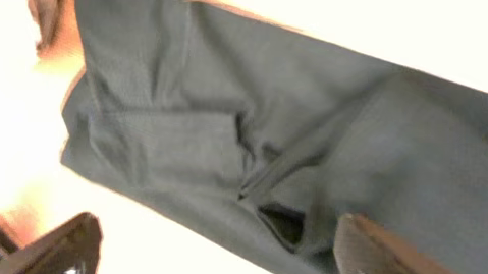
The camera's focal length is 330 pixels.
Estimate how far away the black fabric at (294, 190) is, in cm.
27.1
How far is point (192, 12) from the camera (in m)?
0.272
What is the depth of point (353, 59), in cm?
23.9
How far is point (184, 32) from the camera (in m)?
0.272
